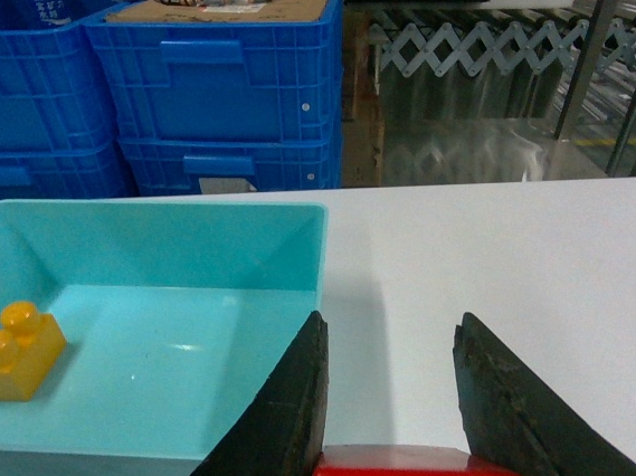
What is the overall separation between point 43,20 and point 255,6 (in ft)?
1.337

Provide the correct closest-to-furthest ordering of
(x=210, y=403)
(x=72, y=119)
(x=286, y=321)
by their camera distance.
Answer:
(x=210, y=403) → (x=286, y=321) → (x=72, y=119)

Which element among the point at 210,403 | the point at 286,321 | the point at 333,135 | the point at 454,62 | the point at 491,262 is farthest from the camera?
the point at 454,62

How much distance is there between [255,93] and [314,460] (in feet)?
1.929

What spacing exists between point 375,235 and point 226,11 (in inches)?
17.37

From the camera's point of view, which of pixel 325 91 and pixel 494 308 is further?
pixel 325 91

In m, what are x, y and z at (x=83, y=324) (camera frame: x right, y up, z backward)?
(-0.218, -0.081, -0.417)

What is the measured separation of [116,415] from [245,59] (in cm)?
43.9

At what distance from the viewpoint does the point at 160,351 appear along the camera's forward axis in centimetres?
39.0

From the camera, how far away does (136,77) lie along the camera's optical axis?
607mm

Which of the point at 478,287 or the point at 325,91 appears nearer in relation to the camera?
the point at 478,287

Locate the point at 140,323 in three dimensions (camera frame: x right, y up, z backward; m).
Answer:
(-0.165, -0.080, -0.417)

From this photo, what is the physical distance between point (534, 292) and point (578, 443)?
0.430m

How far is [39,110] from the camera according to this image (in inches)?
23.58

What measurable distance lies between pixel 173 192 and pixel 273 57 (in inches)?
10.42

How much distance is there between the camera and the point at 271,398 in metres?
0.073

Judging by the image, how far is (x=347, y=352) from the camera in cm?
38.9

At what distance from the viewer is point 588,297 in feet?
1.460

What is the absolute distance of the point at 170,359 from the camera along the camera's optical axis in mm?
383

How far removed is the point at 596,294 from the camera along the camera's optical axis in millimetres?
449

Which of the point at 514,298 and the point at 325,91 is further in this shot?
the point at 325,91

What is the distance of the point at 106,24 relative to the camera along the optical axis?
1.875 ft

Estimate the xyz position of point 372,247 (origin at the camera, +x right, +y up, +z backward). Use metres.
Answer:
(0.063, -0.011, -0.514)
